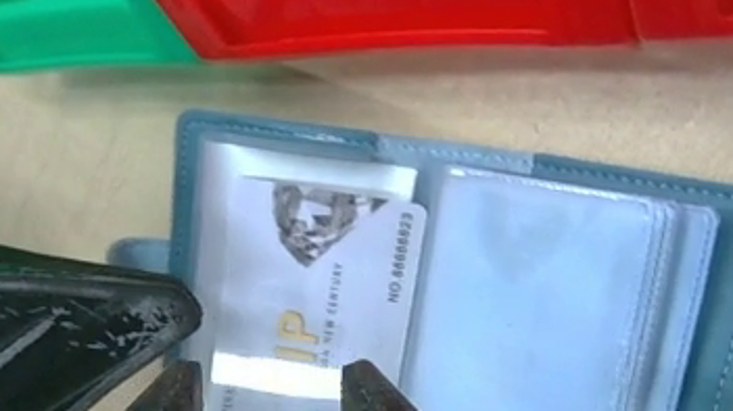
If the wallet were packed so it is in the same image column as the grey-white credit card at column 320, row 261, would that mean pushing it right?
no
Suppose the wallet stays put and the grey-white credit card at column 320, row 261 is blown toward it. Would the grey-white credit card at column 320, row 261 drift to the right in the photo?
yes
